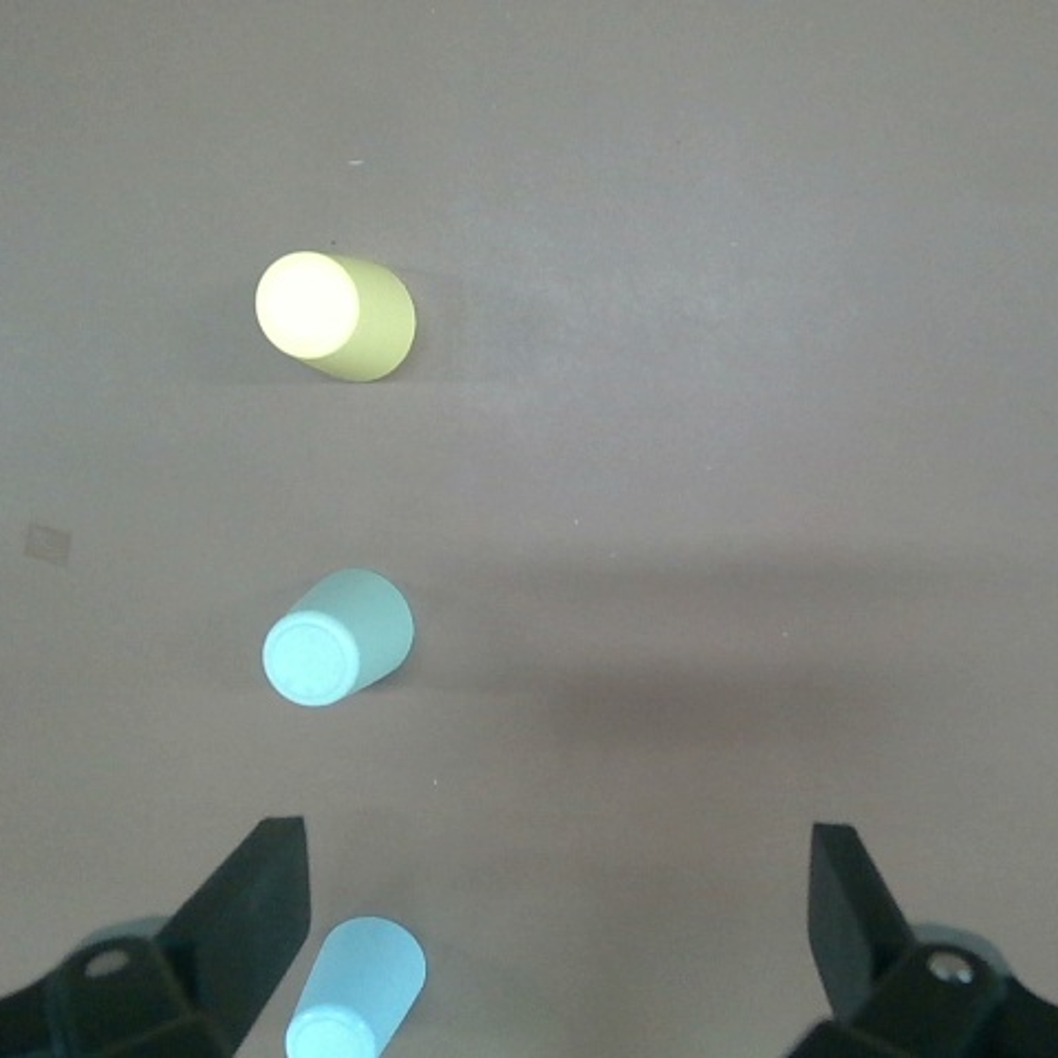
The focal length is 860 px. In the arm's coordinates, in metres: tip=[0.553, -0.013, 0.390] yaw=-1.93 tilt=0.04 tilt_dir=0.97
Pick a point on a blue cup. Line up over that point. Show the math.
Blue cup: at (347, 633)
Going straight down, the gripper lands at: (626, 560)
Gap right in the image ≈ -0.156 m
Gap up in the image ≈ -0.030 m
Image right, in the arm's axes = (cos(yaw), sin(yaw)) = (cos(-1.93), sin(-1.93)) = (-0.352, -0.936)
Image up, in the arm's axes = (-sin(yaw), cos(yaw)) = (0.936, -0.352)
Move = gap right × image right + gap up × image up = -0.156 × (-0.352, -0.936) + (-0.030) × (0.936, -0.352) = (0.027, 0.157) m
Goal = tip + move = (0.553, -0.013) + (0.027, 0.157) = (0.580, 0.144) m
Distance to move = √(0.027² + 0.157²) = 0.159 m
Lined up already (within 0.02 m)? 0.159 ≥ 0.02, so no
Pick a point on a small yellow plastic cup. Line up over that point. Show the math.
Small yellow plastic cup: at (333, 309)
Going straight down, the gripper lands at: (626, 560)
Gap right in the image ≈ -0.147 m
Gap up in the image ≈ 0.147 m
Image right, in the arm's axes = (cos(yaw), sin(yaw)) = (cos(-1.93), sin(-1.93)) = (-0.352, -0.936)
Image up, in the arm's axes = (-sin(yaw), cos(yaw)) = (0.936, -0.352)
Move = gap right × image right + gap up × image up = -0.147 × (-0.352, -0.936) + 0.147 × (0.936, -0.352) = (0.189, 0.086) m
Goal = tip + move = (0.553, -0.013) + (0.189, 0.086) = (0.742, 0.073) m
Distance to move = √(0.189² + 0.086²) = 0.208 m
Lined up already (within 0.02 m)? 0.208 ≥ 0.02, so no
